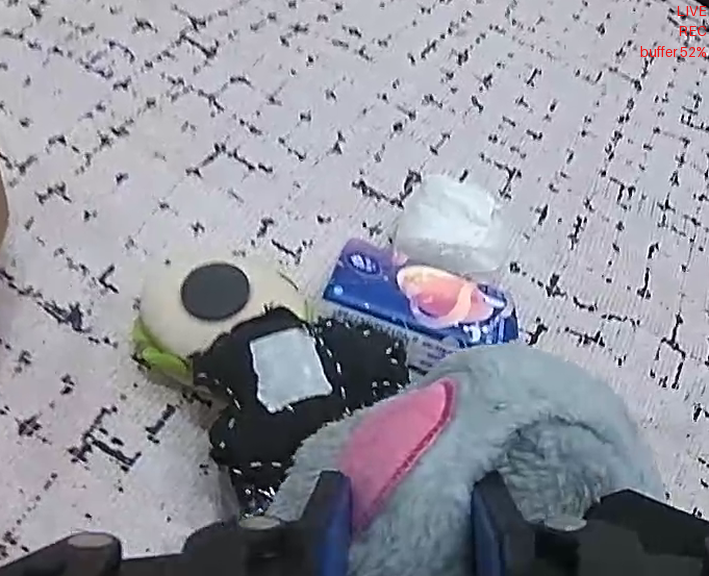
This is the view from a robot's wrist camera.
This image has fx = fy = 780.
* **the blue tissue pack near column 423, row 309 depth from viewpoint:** 10.7 in
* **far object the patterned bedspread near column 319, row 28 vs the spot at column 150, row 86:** the patterned bedspread near column 319, row 28
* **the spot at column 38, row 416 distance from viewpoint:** 9.9 in
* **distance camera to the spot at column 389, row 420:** 5.6 in
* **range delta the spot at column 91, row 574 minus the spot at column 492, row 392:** -2.4 in
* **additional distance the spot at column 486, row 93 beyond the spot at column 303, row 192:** 3.3 in
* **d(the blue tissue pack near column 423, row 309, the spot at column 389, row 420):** 5.1 in
